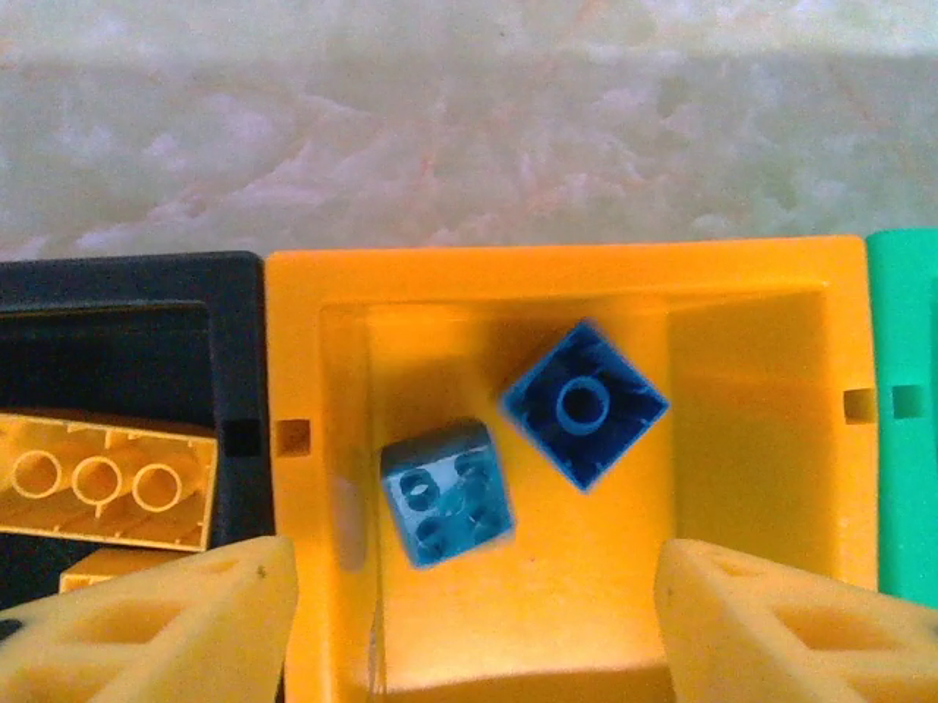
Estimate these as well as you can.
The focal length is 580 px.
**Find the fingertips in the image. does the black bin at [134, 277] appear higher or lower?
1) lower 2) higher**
2

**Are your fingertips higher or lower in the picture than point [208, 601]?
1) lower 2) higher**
2

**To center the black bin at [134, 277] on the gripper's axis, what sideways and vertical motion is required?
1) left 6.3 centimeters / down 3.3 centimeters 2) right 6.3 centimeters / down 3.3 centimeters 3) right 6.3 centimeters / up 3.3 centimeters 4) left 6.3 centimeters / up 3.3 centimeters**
4

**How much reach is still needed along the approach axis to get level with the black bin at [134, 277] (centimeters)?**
2.9 centimeters

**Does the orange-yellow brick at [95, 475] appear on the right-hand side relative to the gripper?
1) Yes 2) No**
2

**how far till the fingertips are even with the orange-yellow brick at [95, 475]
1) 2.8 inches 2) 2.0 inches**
2

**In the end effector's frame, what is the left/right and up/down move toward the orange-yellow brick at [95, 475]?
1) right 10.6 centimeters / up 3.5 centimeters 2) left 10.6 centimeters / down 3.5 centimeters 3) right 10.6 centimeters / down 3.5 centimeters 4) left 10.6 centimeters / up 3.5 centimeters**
2

